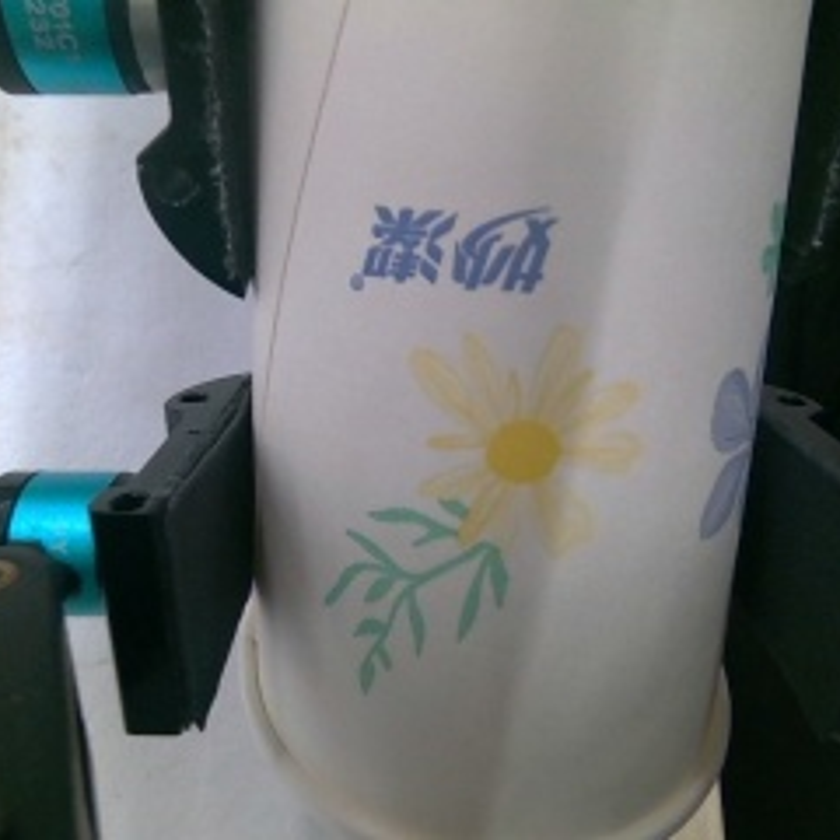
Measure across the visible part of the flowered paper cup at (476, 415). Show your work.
True size ~ 4.6 cm
Endpoints: (257, 412), (754, 421)
Size in pixels = sqrt((754 - 257)**2 + (421 - 412)**2) = 497 px
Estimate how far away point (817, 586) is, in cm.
7.1
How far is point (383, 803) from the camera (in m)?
0.071
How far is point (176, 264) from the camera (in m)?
0.172
